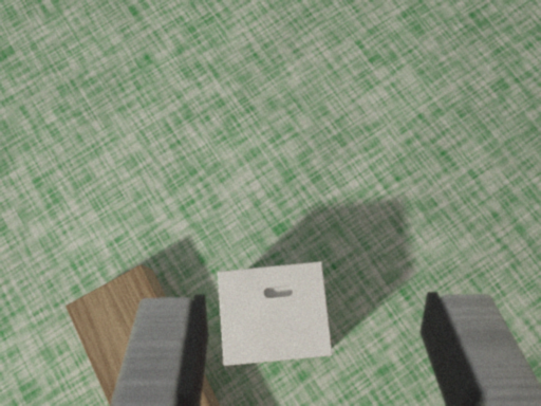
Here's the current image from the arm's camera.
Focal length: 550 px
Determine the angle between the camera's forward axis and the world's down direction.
about 15°
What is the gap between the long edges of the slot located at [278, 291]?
about 0.3 inches
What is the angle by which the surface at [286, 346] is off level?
about 0°
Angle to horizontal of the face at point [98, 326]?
about 0°
